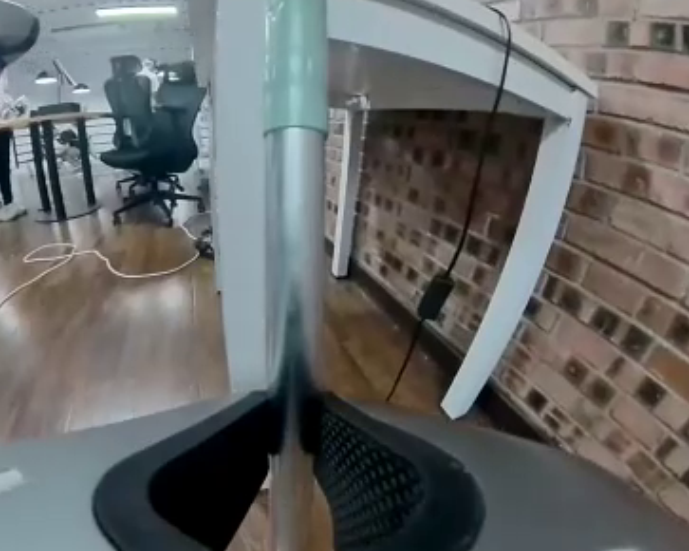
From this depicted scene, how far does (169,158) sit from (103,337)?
1.353 meters

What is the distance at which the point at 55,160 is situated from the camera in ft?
4.338

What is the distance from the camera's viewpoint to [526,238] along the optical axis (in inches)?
19.06

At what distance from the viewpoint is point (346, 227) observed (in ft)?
3.783

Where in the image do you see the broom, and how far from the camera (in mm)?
[293,152], 91 mm

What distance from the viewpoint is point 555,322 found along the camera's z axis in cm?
54.5

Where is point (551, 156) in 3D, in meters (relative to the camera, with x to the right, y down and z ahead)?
(0.351, -0.187, 0.416)

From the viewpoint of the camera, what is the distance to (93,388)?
1.800 feet

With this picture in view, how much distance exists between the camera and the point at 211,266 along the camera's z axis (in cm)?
119.6

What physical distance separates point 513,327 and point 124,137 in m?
2.784

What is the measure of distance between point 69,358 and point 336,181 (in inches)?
48.53

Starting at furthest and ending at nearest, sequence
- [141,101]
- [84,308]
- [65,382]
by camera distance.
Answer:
[141,101] → [84,308] → [65,382]

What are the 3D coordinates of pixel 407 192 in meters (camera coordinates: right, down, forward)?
(0.201, -0.256, 0.883)

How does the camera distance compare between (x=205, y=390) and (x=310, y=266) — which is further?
(x=205, y=390)

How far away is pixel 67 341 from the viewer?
641 millimetres

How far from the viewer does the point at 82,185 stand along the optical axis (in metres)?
2.174

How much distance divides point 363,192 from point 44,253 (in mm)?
1675

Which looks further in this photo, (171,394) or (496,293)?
(171,394)
